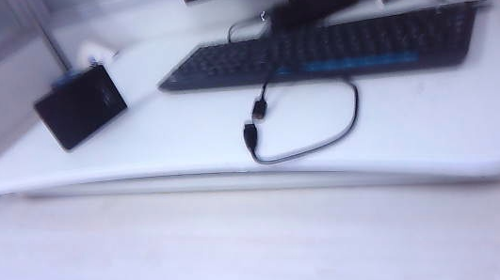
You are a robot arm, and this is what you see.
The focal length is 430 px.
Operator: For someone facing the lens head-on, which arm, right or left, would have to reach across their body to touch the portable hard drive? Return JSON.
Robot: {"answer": "left"}
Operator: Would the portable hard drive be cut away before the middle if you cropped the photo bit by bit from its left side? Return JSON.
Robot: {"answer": "yes"}
